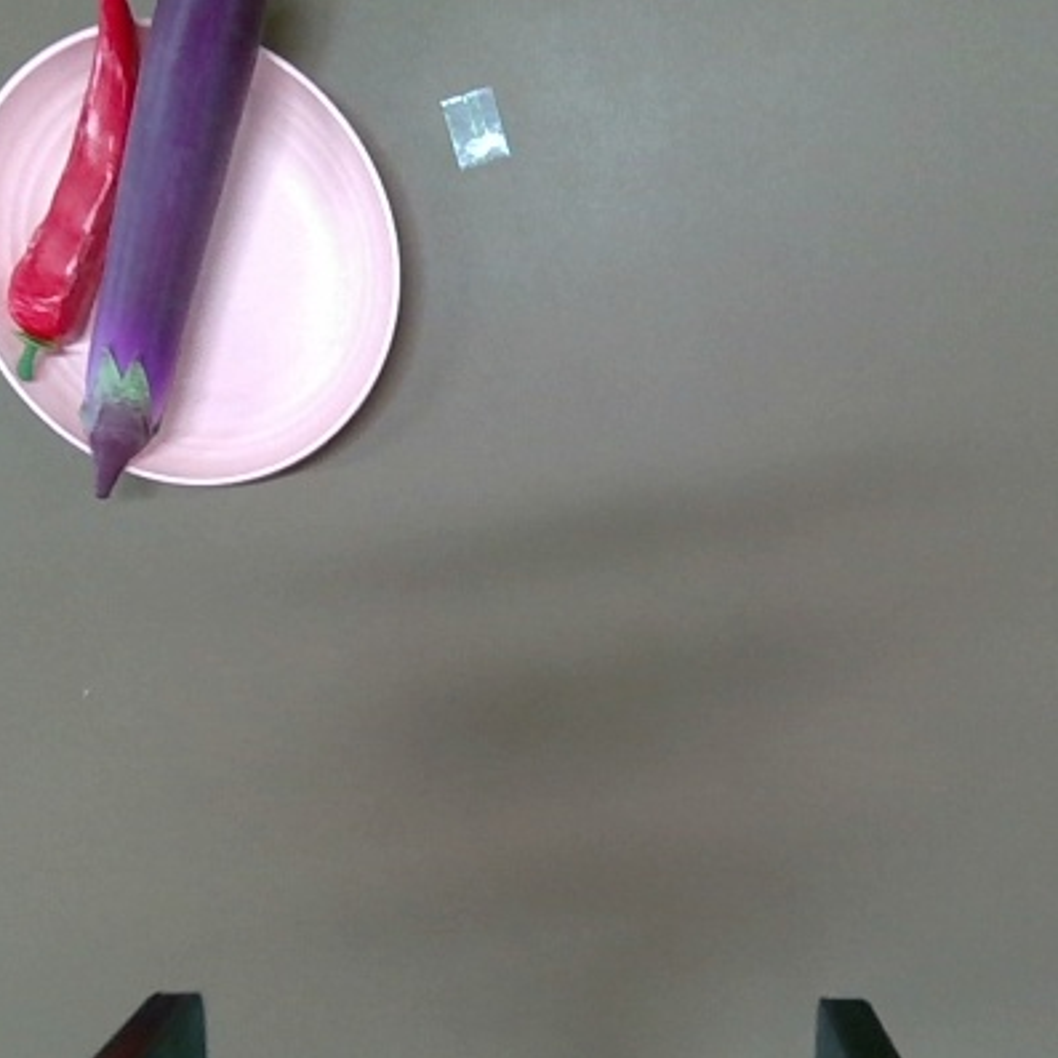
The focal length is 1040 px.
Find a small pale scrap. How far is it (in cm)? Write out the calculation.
Pixel: (475, 121)
Edge pixels: (466, 95), (486, 164)
Span in the image = sqrt((486 - 466)^2 + (164 - 95)^2) = 72 px
Actual span ≈ 3.1 cm
Depth = focal length * actual span / span in the image = 1040 * 3.1 / 72 = 44.8 cm
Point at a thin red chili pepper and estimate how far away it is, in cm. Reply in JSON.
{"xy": [54, 281], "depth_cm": 46.2}
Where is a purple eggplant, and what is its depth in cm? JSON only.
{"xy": [209, 17], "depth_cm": 40.7}
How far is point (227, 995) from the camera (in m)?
0.609
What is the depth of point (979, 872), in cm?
58.0
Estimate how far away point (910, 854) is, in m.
0.577
